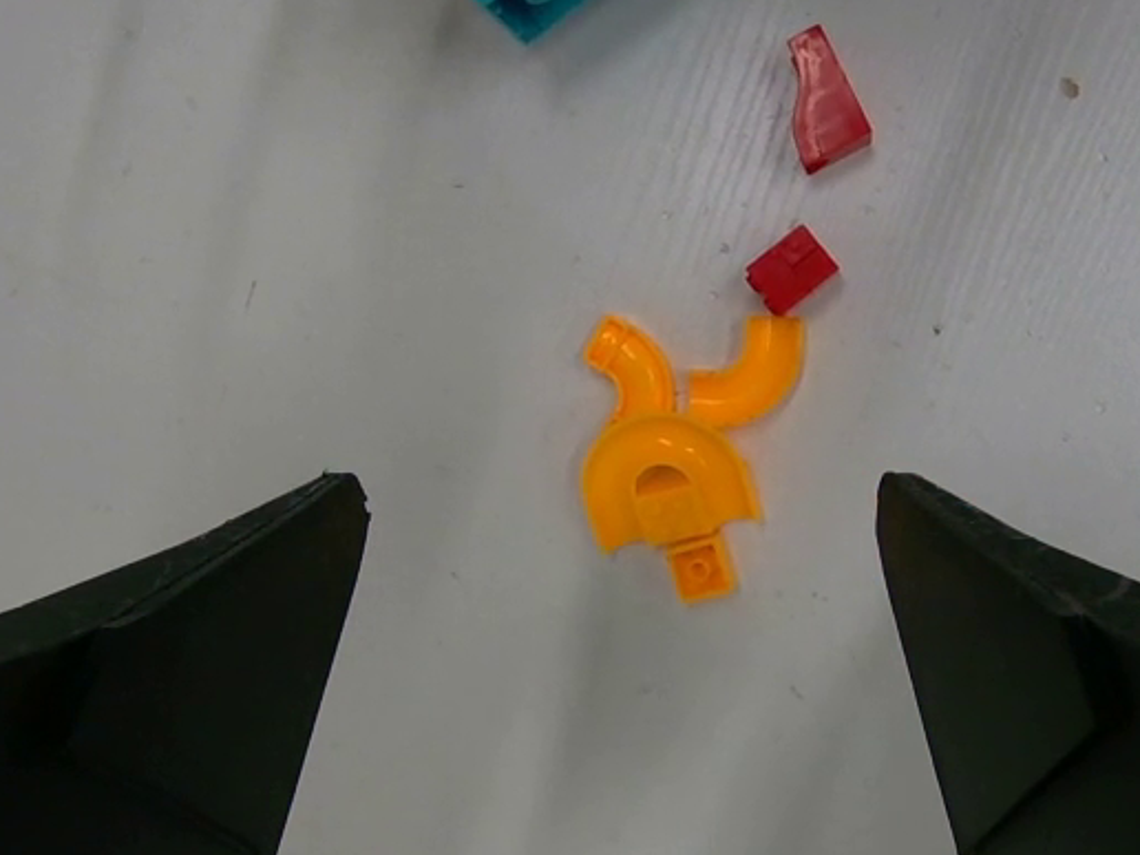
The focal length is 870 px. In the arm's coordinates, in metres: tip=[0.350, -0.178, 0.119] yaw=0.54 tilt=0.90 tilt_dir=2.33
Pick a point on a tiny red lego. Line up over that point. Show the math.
Tiny red lego: at (796, 266)
Spot straight below the gripper: (715, 450)
Gap right in the picture ≈ 0.023 m
Gap up in the picture ≈ 0.049 m
Picture right, in the arm's axes = (cos(yaw), sin(yaw)) = (cos(0.54), sin(0.54)) = (0.858, 0.514)
Picture up, in the arm's axes = (-sin(yaw), cos(yaw)) = (-0.514, 0.858)
Move = gap right * picture right + gap up * picture up = 0.023 * (0.858, 0.514) + 0.049 * (-0.514, 0.858) = (-0.005, 0.054) m
Goal = tip + move = (0.350, -0.178) + (-0.005, 0.054) = (0.345, -0.124) m
Distance to move = sqrt((-0.005)^2 + 0.054^2) = 0.054 m
Lined up already (within 0.02 m)? 0.054 >= 0.02, so no
